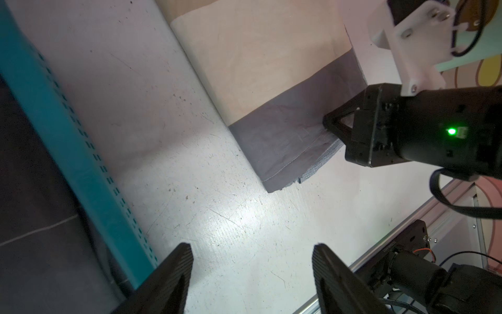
forward reach from fingertips to the cloth near 271,55 - 17.6 cm
the cloth near 271,55 lateral position vs fingertips - Right by 2.3 cm
